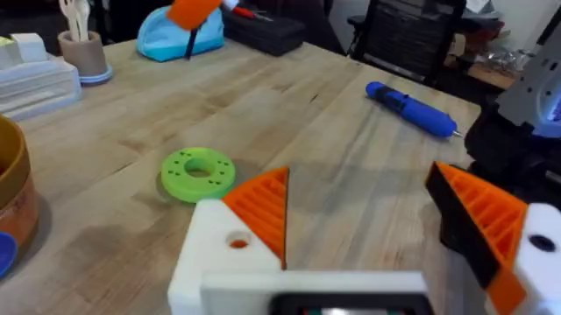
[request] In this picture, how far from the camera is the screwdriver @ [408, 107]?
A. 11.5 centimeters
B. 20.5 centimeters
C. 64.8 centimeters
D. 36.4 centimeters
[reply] C
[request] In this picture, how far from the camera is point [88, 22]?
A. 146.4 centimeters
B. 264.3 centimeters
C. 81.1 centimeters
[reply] B
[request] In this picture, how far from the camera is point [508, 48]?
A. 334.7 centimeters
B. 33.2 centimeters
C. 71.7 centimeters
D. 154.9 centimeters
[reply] D
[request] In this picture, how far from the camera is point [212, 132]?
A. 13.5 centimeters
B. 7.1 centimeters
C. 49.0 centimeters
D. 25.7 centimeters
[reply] C
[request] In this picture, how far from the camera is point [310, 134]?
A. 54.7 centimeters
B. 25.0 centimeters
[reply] A
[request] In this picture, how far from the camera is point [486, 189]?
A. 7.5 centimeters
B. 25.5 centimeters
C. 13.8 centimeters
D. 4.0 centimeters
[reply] C
